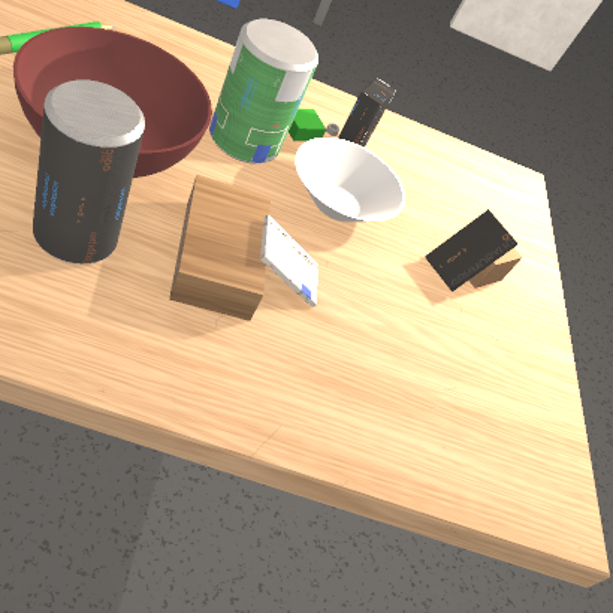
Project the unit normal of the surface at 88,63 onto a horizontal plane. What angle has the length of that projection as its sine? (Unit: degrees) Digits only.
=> 61
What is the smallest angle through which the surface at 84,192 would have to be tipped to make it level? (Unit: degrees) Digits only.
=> 90
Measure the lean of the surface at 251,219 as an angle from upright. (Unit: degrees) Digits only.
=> 90
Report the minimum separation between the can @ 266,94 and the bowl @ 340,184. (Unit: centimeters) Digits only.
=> 1.9
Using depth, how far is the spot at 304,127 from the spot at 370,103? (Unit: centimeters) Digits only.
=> 7.1
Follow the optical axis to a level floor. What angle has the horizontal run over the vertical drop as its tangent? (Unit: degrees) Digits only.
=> 46
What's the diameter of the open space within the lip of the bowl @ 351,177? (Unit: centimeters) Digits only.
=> 10.8
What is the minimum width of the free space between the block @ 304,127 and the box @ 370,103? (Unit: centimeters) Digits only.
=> 1.5
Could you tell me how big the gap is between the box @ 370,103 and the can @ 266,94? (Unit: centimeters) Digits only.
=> 6.4
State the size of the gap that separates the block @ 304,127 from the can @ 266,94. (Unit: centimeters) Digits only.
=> 2.1
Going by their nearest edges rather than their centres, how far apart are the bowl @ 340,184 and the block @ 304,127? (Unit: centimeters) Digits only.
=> 3.9
